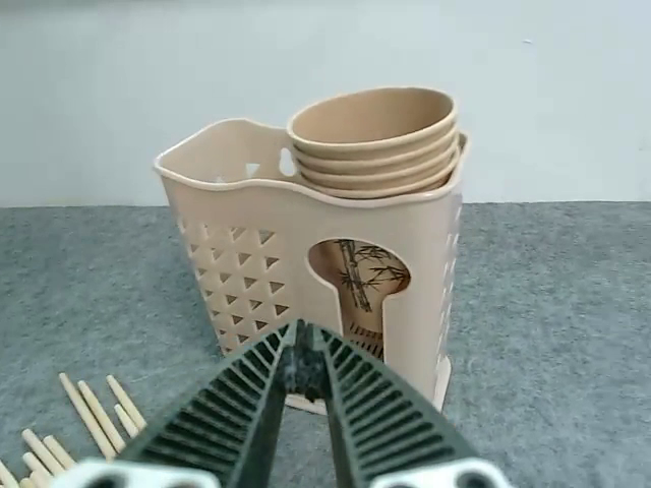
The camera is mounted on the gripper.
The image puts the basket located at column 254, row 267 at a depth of 231 mm.
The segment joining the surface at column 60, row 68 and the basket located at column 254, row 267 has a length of 377 mm.
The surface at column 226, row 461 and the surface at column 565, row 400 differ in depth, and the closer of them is the surface at column 226, row 461.
